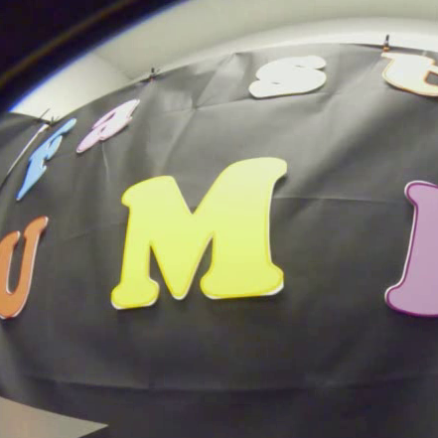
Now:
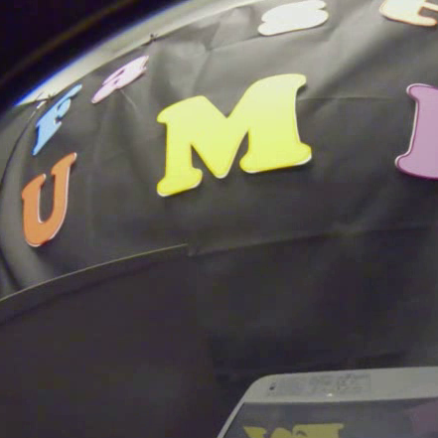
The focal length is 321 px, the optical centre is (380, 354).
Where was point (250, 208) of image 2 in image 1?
[212, 342]
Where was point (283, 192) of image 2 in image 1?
[250, 327]
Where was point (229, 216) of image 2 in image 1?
[189, 348]
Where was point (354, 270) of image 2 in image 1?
[328, 428]
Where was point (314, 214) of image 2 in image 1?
[284, 358]
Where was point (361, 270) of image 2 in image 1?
[336, 429]
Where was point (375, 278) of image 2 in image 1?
out of view
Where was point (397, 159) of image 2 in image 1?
[387, 291]
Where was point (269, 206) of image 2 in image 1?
[234, 341]
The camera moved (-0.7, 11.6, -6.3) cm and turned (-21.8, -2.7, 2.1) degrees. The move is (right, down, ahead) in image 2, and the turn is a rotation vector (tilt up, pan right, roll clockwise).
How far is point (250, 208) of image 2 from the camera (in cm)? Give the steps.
In image 1: (212, 342)
Lens distortion: too large to triangulate
Depth by eye ≈ 46.3 cm
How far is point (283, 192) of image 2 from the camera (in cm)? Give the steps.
In image 1: (250, 327)
Lens distortion: too large to triangulate
Depth by eye ≈ 45.8 cm
